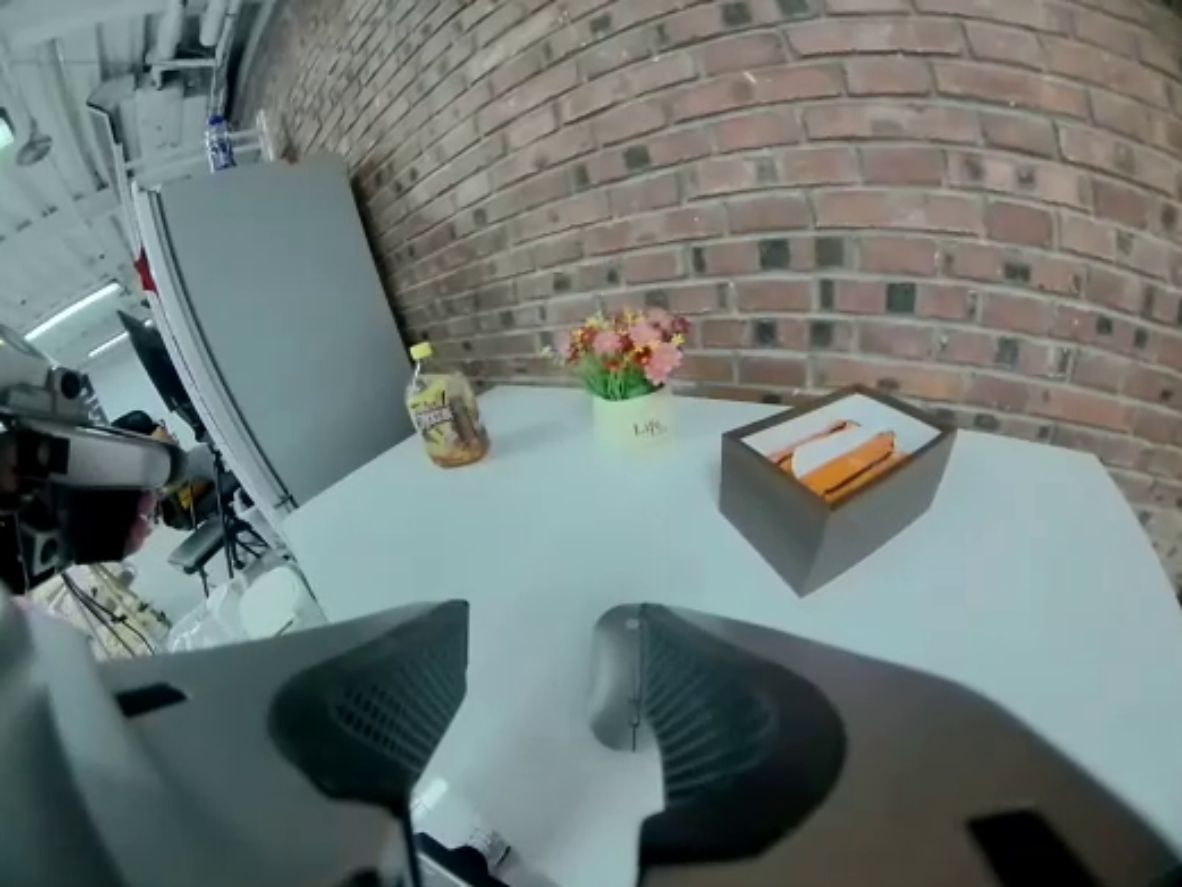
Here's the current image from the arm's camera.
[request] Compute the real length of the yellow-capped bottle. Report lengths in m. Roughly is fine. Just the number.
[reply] 0.20
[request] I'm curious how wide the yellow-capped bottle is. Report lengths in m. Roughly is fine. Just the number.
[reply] 0.10
